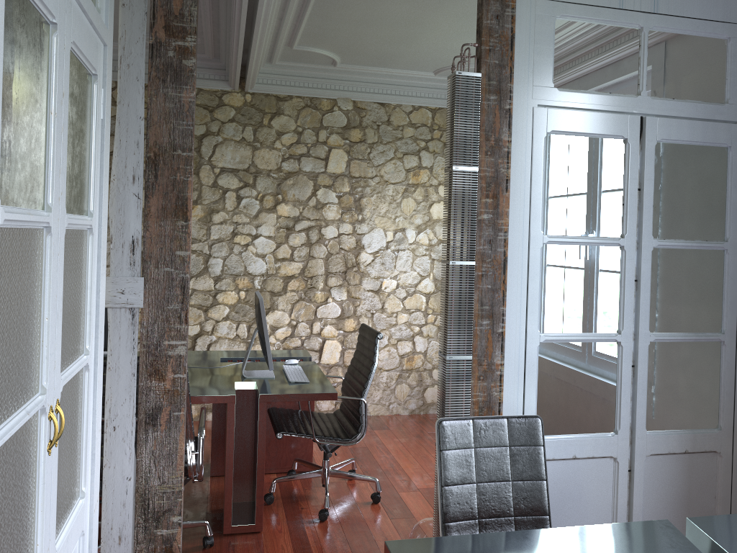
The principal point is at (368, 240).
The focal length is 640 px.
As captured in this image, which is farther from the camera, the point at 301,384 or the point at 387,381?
the point at 387,381

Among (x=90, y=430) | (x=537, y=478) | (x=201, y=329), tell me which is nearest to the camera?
(x=90, y=430)

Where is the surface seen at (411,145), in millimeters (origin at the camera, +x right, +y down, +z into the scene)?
(384, -853, 5721)

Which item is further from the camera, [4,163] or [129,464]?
[129,464]

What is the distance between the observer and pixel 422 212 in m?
5.75

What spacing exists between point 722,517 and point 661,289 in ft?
3.43

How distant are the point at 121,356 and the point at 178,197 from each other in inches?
25.9

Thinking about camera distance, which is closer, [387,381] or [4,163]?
[4,163]

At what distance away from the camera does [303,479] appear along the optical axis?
3.82 meters

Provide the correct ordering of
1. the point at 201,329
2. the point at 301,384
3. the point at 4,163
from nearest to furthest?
the point at 4,163
the point at 301,384
the point at 201,329

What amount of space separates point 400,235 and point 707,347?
306 centimetres

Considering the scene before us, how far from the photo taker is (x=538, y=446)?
2.41 m

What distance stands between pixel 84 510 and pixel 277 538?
1.54 m

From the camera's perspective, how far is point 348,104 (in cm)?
558

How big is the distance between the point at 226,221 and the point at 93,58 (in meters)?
3.48

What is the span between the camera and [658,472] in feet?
9.64

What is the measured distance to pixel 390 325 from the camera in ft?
18.7

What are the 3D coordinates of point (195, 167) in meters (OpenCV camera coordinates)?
(-1.44, -0.61, 5.31)

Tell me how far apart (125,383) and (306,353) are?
218cm

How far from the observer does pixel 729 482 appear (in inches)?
118

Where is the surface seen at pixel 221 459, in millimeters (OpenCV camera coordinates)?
(-954, 1414, 4131)

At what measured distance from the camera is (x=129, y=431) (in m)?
2.49

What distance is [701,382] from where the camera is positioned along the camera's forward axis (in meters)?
2.98
